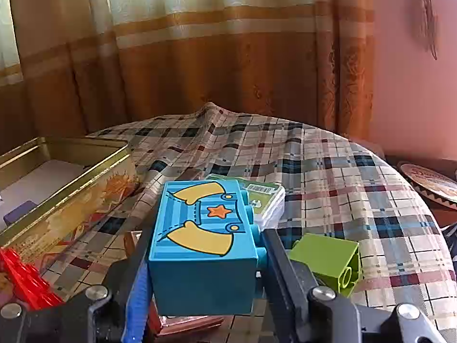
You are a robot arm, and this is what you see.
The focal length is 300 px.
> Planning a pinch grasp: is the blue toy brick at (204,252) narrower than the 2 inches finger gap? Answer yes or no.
yes
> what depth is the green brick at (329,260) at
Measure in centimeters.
It's roughly 15.0 centimeters from the lens.
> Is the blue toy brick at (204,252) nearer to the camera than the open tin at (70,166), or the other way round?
It looks like the blue toy brick is nearer.
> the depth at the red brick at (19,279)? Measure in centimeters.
Estimated at 10.4 centimeters.
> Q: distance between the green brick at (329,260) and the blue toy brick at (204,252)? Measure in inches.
roughly 3.5 inches
